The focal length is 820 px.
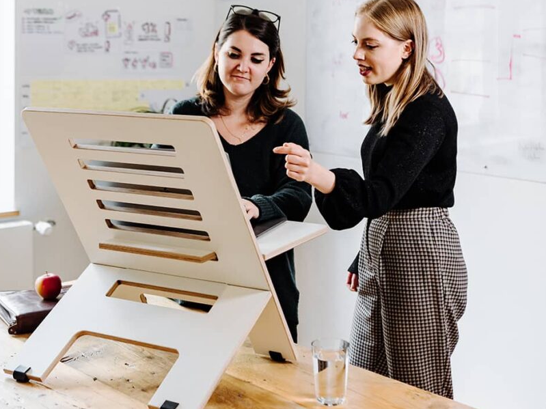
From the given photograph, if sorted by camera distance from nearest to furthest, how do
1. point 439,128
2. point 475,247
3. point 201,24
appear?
point 439,128 → point 475,247 → point 201,24

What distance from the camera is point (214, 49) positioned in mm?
2286

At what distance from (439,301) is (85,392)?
910mm

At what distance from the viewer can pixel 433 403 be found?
1555mm

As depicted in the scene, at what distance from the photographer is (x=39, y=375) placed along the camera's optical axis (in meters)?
1.59

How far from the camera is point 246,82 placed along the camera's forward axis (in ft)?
7.13

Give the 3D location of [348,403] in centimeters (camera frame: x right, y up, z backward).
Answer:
(14, -37, -154)

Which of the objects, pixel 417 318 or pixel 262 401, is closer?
pixel 262 401

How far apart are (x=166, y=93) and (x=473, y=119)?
4.95ft

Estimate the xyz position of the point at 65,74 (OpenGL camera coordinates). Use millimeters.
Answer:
(-884, 553, -3477)

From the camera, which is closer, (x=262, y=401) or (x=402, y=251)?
(x=262, y=401)

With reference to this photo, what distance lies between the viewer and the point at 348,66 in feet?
11.2

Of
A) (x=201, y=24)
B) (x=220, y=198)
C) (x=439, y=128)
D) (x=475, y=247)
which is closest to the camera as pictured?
(x=220, y=198)

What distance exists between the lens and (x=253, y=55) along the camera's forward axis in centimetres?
218

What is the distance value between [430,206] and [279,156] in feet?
1.54

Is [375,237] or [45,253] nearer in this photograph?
[375,237]

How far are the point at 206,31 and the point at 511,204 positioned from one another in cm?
177

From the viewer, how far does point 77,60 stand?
3507 mm

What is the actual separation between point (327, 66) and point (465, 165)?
818 mm

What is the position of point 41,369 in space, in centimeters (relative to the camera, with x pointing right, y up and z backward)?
(-45, -32, -161)

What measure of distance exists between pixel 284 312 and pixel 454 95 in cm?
120

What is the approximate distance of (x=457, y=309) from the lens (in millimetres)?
2093

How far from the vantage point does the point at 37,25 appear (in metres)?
3.34
